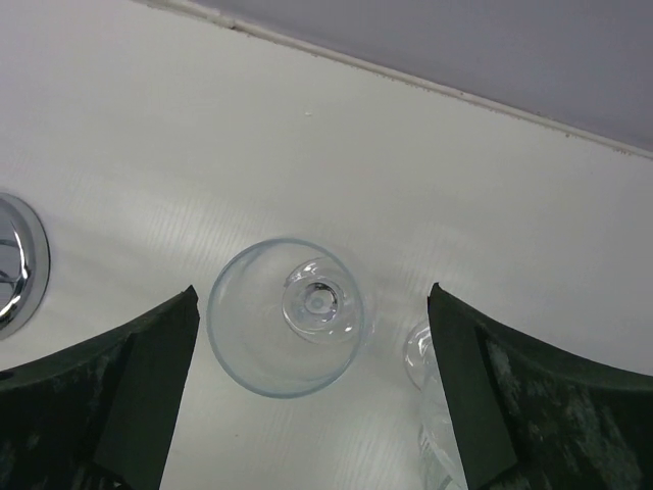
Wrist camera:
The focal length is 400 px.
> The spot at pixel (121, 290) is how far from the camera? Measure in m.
roughly 0.367 meters
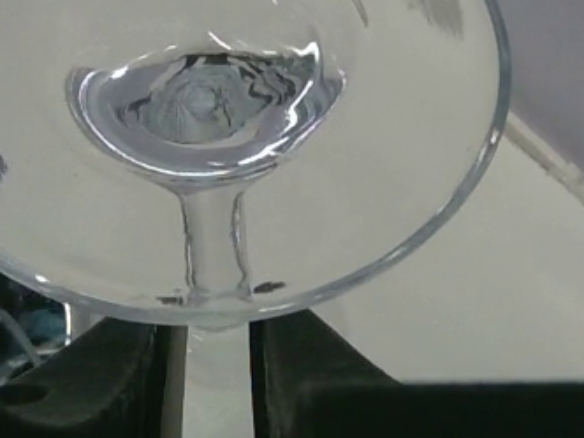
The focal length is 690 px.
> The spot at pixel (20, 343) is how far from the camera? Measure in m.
roughly 0.288 meters
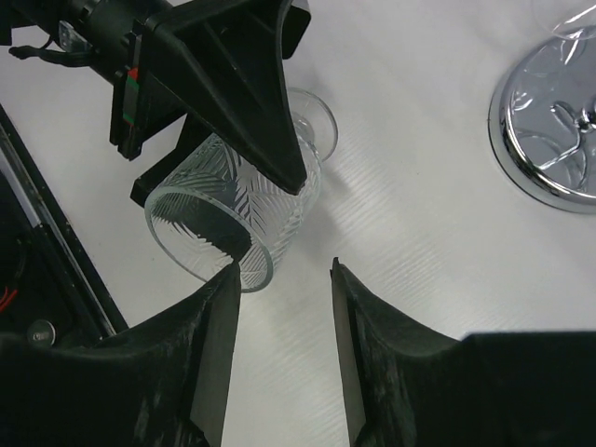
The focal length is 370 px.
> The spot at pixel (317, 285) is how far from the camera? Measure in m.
roughly 0.312 meters
